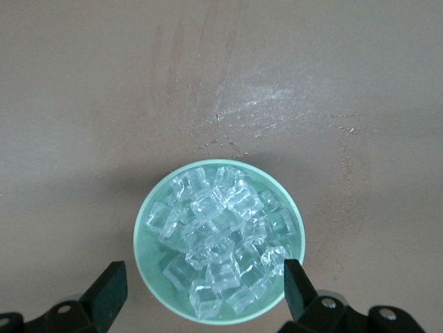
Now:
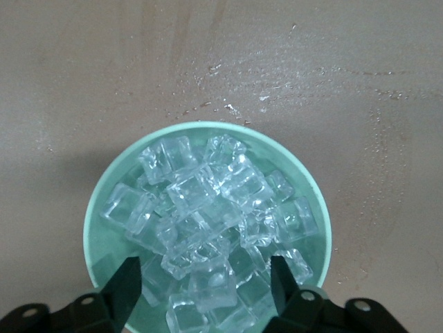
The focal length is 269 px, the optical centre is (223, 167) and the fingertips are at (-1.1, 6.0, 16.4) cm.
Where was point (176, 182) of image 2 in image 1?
[196, 200]
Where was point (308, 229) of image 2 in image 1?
[290, 231]
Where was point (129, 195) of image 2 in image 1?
[162, 209]
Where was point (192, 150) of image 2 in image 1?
[206, 176]
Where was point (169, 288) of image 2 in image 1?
[192, 276]
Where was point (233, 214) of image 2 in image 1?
[236, 222]
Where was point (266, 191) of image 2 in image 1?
[258, 205]
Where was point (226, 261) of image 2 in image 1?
[232, 256]
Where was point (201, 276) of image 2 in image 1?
[214, 267]
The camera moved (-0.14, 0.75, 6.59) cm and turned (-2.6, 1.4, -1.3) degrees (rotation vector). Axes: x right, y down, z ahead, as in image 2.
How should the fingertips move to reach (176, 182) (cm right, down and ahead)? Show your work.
In image 1: (196, 200)
Lens distortion: small
With the camera's turn undone = (196, 200) rotated by (2.6, -1.4, 1.3) degrees = (189, 187)
Shift in x = 189 - 176 = 13 px
Pixels from centre = 189 - 223 = -34 px
Depth = (focal length * move right - pixels from centre * move ahead) / shift = (269 * (-0.14) - (-34) * 6.59) / 13 = (-37.66 - (-224.06)) / 13 = 186.4 / 13 = 14.3 cm
Right of the camera = (x - centre x) * depth / focal length = (176 - 223) * 14.3 / 269 = -2.5 cm
Down from the camera = (y - centre y) * depth / focal length = (182 - 167) * 14.3 / 269 = 0.8 cm
Offset = (right, down, depth) - fingertips = (-2.5, 0.8, 14.3) - (-1.1, 6.0, 16.4) = (-1.4, -5.2, -2.1) cm
Between the fingers? no
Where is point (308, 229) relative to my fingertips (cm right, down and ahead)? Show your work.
In image 1: (290, 231)
Lens distortion: small
With the camera's turn undone = (290, 231) rotated by (2.6, -1.4, 1.3) degrees = (281, 219)
Shift in x = 281 - 308 = -27 px
Pixels from centre = 281 - 223 = 58 px
Depth = (focal length * move right - pixels from centre * move ahead) / shift = (269 * (-0.14) - 58 * 6.59) / (-27) = (-37.66 - 382.22) / (-27) = -419.88 / (-27) = 15.6 cm
Right of the camera = (x - centre x) * depth / focal length = (308 - 223) * 15.6 / 269 = 4.9 cm
Down from the camera = (y - centre y) * depth / focal length = (229 - 167) * 15.6 / 269 = 3.6 cm
Offset = (right, down, depth) - fingertips = (4.9, 3.6, 15.6) - (-1.1, 6.0, 16.4) = (6.0, -2.4, -0.8) cm
Between the fingers? no
